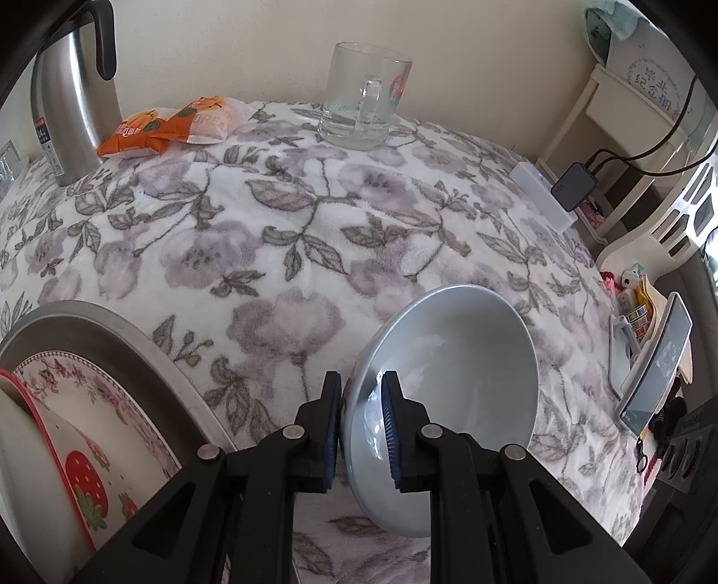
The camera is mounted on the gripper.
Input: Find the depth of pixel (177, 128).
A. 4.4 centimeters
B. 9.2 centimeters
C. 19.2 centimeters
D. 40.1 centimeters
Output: C
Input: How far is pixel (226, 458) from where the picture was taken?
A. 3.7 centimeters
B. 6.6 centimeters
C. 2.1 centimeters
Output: B
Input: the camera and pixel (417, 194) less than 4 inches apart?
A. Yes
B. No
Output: B
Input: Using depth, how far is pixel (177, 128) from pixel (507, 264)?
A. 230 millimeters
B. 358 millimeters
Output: B
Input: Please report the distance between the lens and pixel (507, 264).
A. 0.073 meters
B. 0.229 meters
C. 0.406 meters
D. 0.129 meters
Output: B
